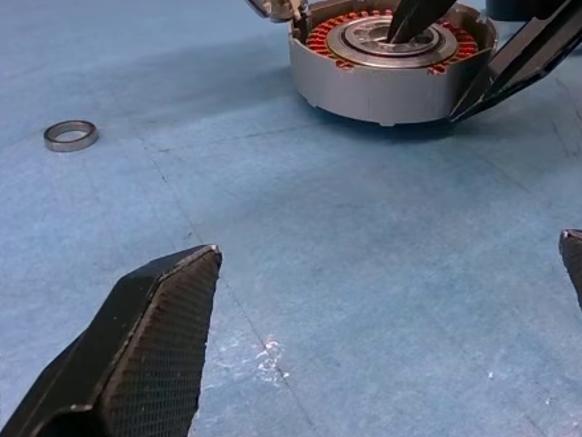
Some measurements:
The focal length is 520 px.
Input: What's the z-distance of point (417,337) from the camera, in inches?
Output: It's about 5.8 inches away.
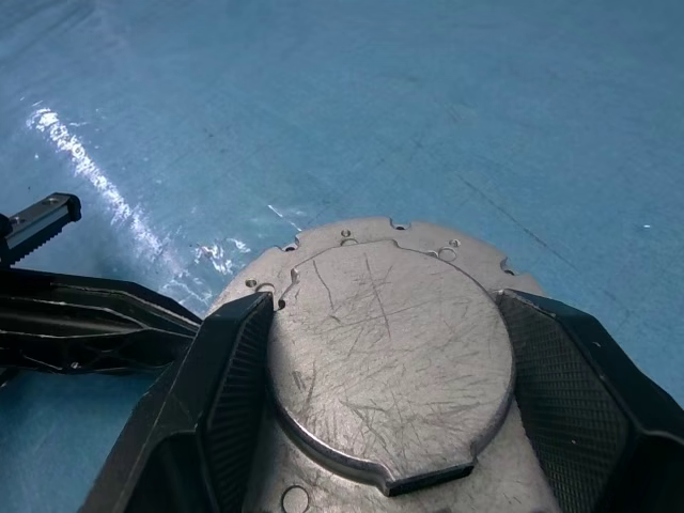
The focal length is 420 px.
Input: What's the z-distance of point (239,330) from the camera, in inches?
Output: It's about 3.2 inches away.
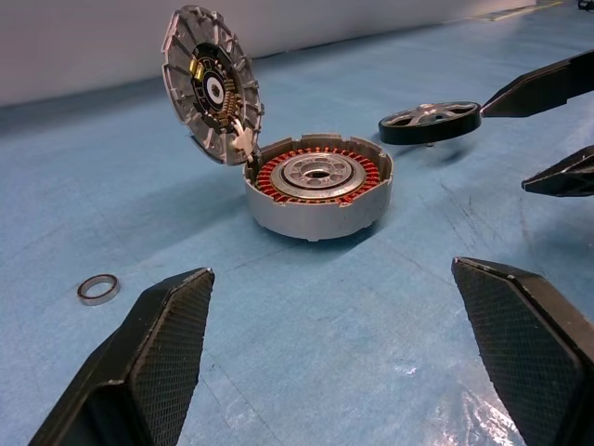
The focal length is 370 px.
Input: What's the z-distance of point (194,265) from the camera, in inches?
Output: It's about 8.1 inches away.
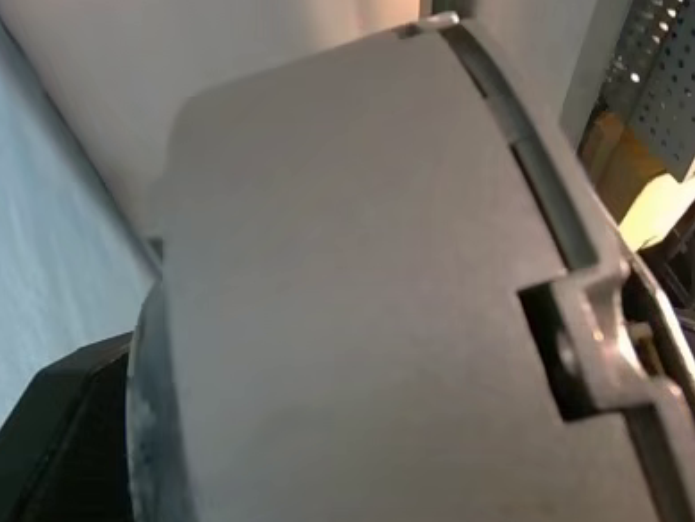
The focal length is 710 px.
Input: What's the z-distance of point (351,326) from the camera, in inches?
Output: It's about 2.5 inches away.
